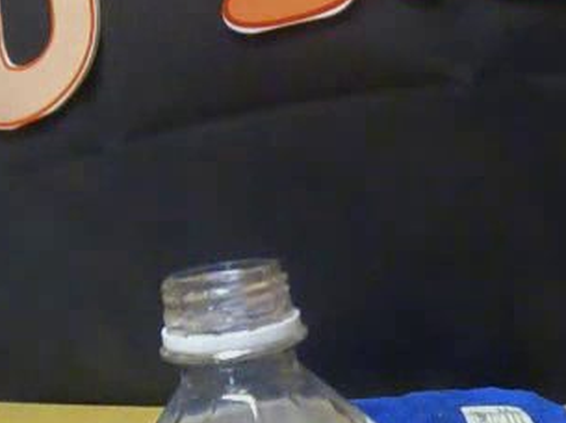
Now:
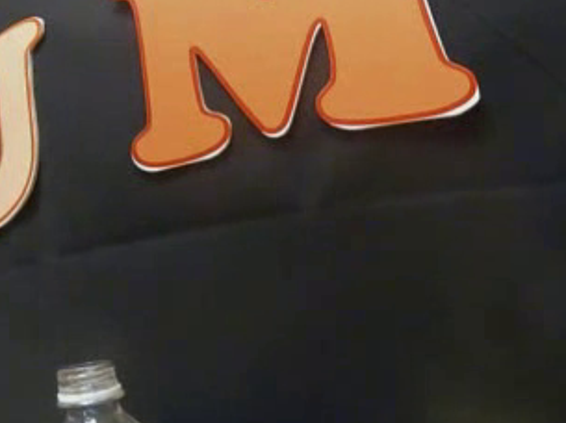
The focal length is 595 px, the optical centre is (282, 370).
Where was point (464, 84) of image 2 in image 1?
out of view
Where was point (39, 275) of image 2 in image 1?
[103, 165]
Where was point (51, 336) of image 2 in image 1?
[117, 234]
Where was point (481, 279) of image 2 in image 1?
out of view
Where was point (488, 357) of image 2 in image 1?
out of view
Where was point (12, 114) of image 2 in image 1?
out of view
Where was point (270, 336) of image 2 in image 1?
[408, 241]
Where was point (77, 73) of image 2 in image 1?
out of view
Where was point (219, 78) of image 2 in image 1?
out of view
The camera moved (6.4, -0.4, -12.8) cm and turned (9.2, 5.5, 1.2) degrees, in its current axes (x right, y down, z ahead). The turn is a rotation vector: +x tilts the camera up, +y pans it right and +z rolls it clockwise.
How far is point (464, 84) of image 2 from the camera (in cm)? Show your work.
Match in image 1: out of view, so can't triangulate
Depth by eye ≈ 44.0 cm
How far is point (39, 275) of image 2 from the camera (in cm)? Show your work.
Match in image 1: (103, 165)
Lens distortion: too large to triangulate
Depth by eye ≈ 65.5 cm
